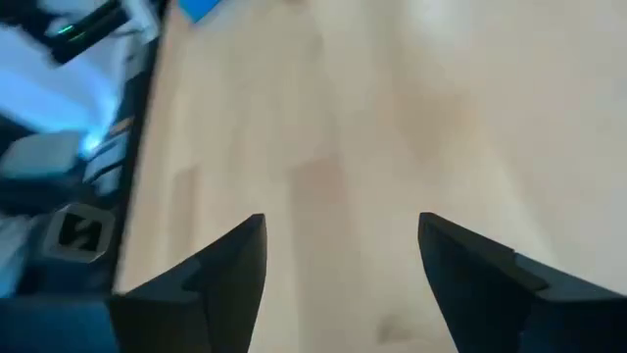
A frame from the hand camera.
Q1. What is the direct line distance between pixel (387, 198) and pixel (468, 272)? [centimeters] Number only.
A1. 12.6

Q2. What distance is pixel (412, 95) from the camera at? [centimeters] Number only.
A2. 22.5

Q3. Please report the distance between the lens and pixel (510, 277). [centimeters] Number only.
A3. 6.5

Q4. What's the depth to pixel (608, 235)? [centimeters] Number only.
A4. 14.6

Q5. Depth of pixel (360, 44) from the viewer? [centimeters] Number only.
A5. 27.0

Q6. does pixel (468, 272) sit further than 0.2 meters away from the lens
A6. no

